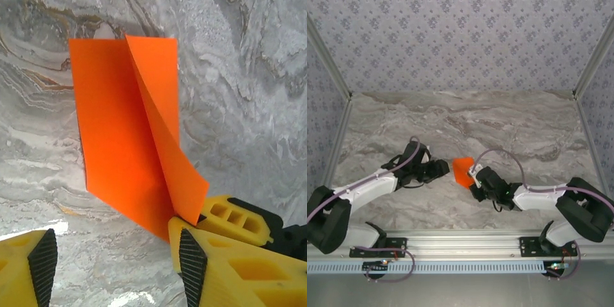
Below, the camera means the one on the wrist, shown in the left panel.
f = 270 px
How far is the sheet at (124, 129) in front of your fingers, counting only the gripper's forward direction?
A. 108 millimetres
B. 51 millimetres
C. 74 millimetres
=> A. 108 millimetres
